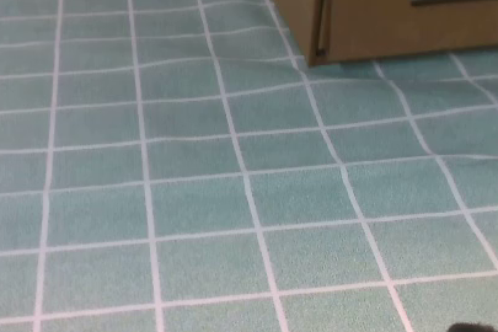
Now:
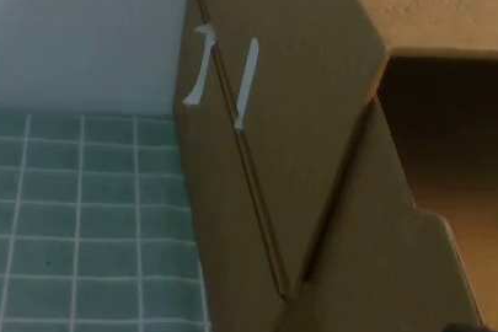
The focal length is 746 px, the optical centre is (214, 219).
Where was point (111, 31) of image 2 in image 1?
out of view
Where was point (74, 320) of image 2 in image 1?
[132, 11]
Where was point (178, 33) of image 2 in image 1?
out of view
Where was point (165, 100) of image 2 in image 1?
out of view
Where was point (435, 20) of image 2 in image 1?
out of view
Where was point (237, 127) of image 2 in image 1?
out of view
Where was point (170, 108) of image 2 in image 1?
out of view
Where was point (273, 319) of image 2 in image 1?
out of view
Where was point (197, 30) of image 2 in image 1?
out of view
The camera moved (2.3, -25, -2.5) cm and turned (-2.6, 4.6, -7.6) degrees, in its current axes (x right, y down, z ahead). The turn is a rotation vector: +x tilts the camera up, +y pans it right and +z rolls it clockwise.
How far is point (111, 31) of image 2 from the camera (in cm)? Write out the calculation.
Match in image 1: out of view, so can't triangulate
Depth by eye ≈ 67.3 cm
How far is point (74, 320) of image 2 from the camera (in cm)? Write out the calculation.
Match in image 1: (132, 11)
Lens distortion: small
With the camera's turn undone = (132, 11) rotated by (2.6, -4.6, 7.6) degrees = (101, -42)
Parallax in y = -42 - 320 = -362 px
Pixels from centre = -42 - 219 = -261 px
Depth = (focal length · move down - pixels from centre · move ahead) / parallax = (746 · (-25) - (-261) · (-2.5)) / (-362) = (-18650 - 652.5) / (-362) = -19302.5 / (-362) = 53.3 cm
